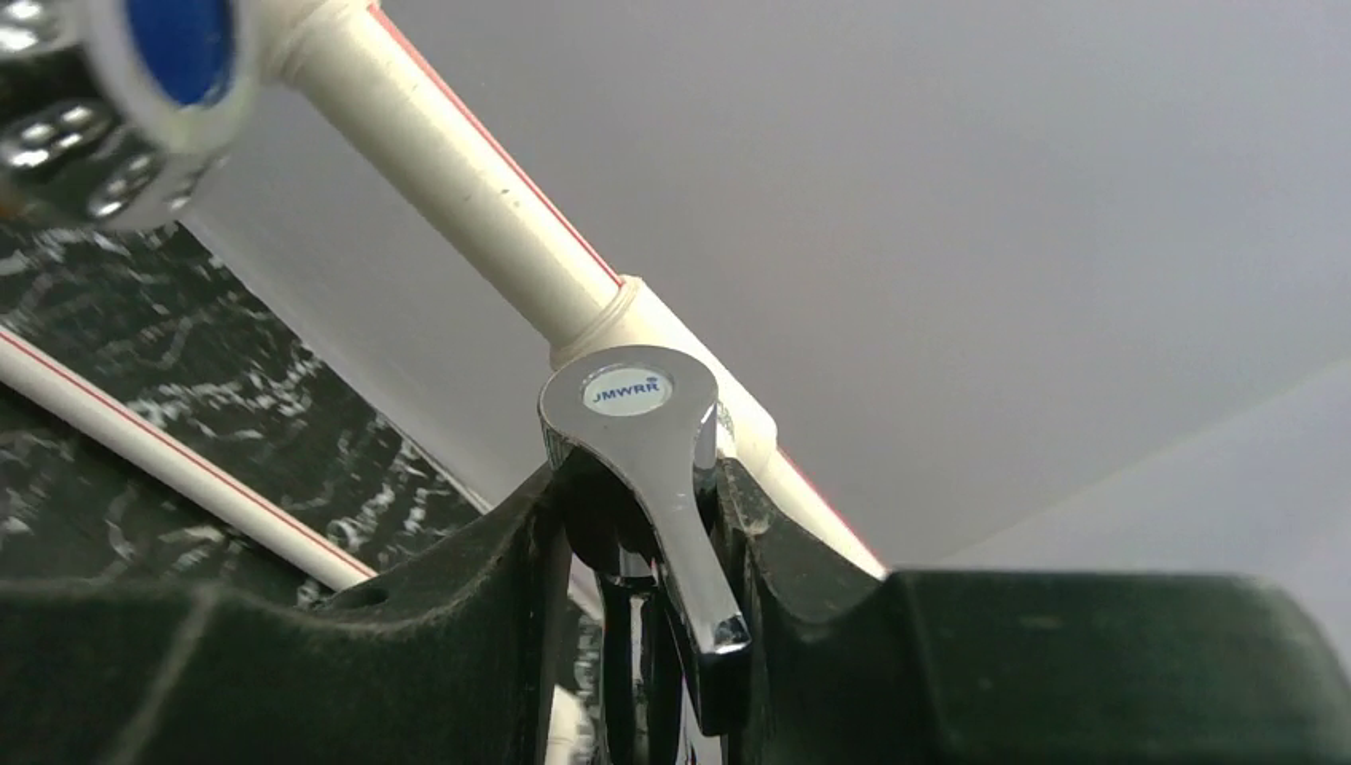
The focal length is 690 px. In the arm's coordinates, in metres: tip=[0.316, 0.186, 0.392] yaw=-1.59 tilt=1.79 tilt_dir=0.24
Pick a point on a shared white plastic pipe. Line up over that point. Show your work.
Shared white plastic pipe: pixel (340, 51)
Where the gripper would land: below the image
Gap right in the image ≈ -0.099 m
Gap up in the image ≈ 0.037 m
Image right, in the arm's axes = (cos(yaw), sin(yaw)) = (cos(-1.59), sin(-1.59)) = (-0.019, -1.000)
Image up, in the arm's axes = (-sin(yaw), cos(yaw)) = (1.000, -0.019)
Move = gap right × image right + gap up × image up = -0.099 × (-0.019, -1.000) + 0.037 × (1.000, -0.019) = (0.039, 0.098) m
Goal = tip + move = (0.316, 0.186) + (0.039, 0.098) = (0.355, 0.284) m
Distance to move = √(0.039² + 0.098²) = 0.105 m
Lined up before moving (within 0.02 m)? 0.105 ≥ 0.02, so no
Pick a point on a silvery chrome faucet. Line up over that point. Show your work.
Silvery chrome faucet: pixel (607, 423)
Where the gripper would land: below the image
Gap right in the image ≈ -0.024 m
Gap up in the image ≈ -0.025 m (measured parallel to the ground, though from here the point appears above the landing spot)
Image right, in the arm's axes = (cos(yaw), sin(yaw)) = (cos(-1.59), sin(-1.59)) = (-0.019, -1.000)
Image up, in the arm's axes = (-sin(yaw), cos(yaw)) = (1.000, -0.019)
Move = gap right × image right + gap up × image up = -0.024 × (-0.019, -1.000) + (-0.025) × (1.000, -0.019) = (-0.025, 0.024) m
Goal = tip + move = (0.316, 0.186) + (-0.025, 0.024) = (0.291, 0.210) m
Distance to move = √((-0.025)² + 0.024²) = 0.035 m
Lined up before moving (within 0.02 m)? 0.035 ≥ 0.02, so no
